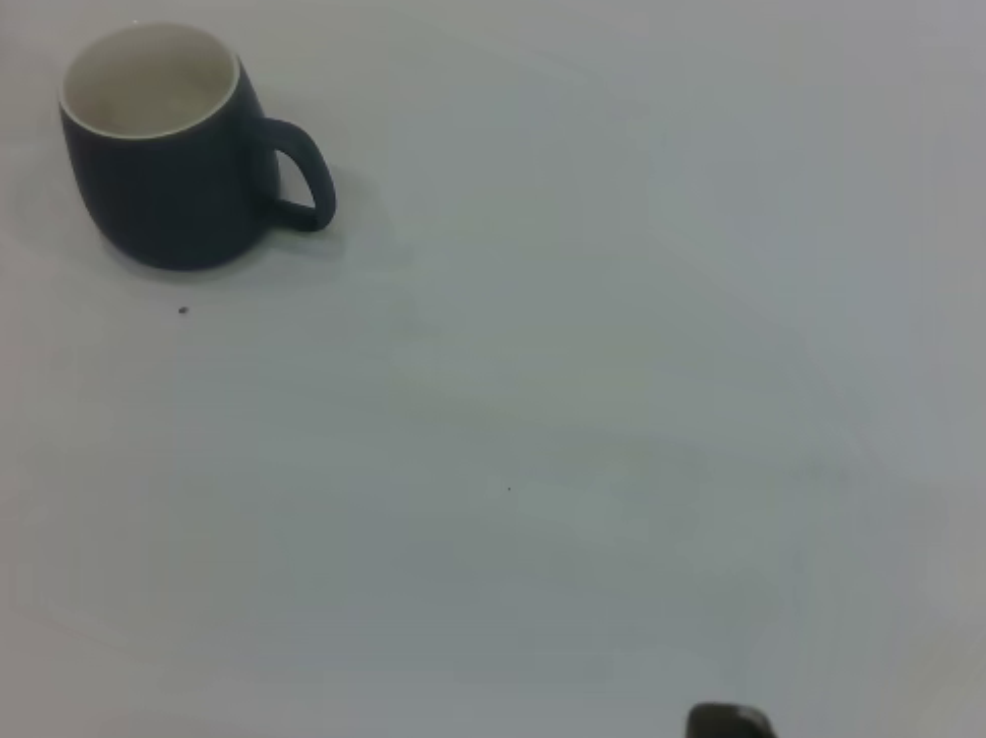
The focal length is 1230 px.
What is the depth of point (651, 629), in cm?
50.6
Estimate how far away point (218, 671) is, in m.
0.498
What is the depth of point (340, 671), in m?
0.497
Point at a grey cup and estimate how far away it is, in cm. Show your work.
Position in the image: (175, 149)
Edge pixels: (76, 181), (265, 114)
Size in the image = √((265 - 76)² + (181 - 114)²) = 201 px
True size ≈ 9.2 cm
Depth = focal length · true size / size in the image = 1230 · 9.2 / 201 = 56.3 cm
